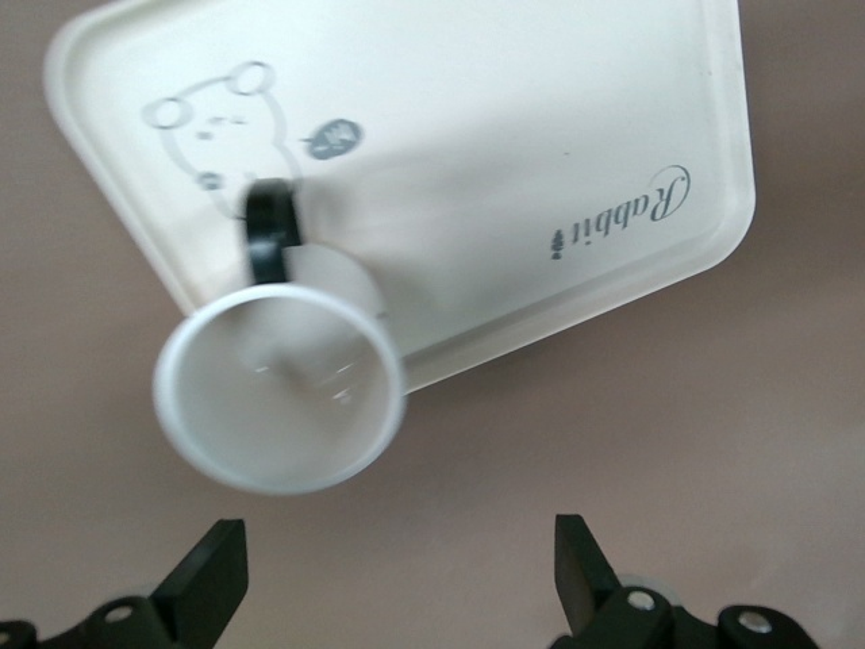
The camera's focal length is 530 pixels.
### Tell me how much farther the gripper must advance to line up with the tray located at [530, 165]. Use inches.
4.8 in

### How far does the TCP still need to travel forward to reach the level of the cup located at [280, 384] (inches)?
4.7 in

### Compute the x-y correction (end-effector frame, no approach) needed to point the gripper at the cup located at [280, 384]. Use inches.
2.9 in to the left, 0.9 in up

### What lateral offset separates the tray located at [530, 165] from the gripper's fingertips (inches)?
2.3 in to the right

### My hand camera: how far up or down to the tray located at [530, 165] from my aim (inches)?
5.4 in up

